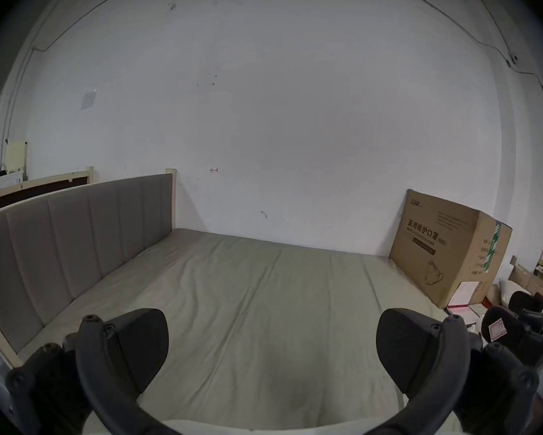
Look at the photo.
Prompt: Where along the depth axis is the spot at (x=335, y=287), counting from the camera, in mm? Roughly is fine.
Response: 742

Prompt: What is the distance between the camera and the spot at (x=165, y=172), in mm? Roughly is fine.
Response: 1058

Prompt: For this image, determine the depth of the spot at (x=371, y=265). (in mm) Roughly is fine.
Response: 992

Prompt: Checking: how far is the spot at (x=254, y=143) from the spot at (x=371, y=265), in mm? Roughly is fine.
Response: 990

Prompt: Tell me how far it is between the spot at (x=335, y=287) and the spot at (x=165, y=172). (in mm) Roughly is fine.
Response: 1162

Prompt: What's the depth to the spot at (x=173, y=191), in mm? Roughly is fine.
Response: 1078

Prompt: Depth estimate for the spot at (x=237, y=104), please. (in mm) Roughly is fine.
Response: 963

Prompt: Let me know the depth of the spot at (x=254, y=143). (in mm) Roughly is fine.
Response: 1023

